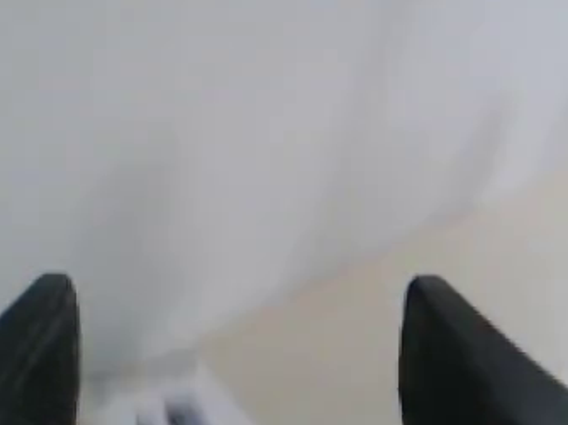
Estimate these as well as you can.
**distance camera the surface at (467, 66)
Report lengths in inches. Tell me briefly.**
Depth: 31.1 inches.

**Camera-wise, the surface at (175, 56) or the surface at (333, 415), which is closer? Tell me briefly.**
The nearer one is the surface at (175, 56).

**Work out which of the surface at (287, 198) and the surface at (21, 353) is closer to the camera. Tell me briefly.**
The surface at (21, 353), it seems.

